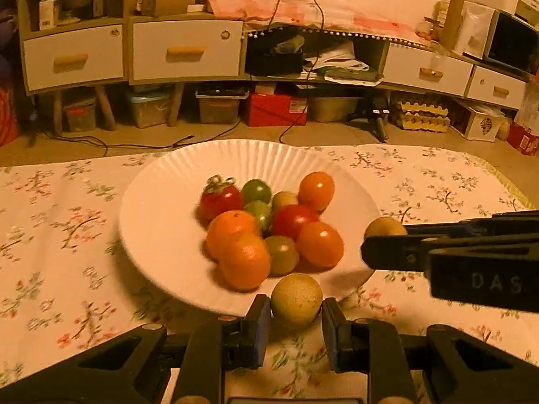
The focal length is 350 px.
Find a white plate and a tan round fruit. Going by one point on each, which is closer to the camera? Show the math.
White plate: pixel (157, 228), depth ≈ 25.0 cm
Tan round fruit: pixel (296, 300), depth ≈ 14.8 cm
Compare the depths: 14.8 < 25.0
Closer to the camera: tan round fruit
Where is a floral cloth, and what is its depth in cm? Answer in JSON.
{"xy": [28, 242], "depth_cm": 24.5}
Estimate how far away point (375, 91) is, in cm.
126.1
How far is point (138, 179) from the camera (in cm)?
26.8
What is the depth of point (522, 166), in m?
1.45
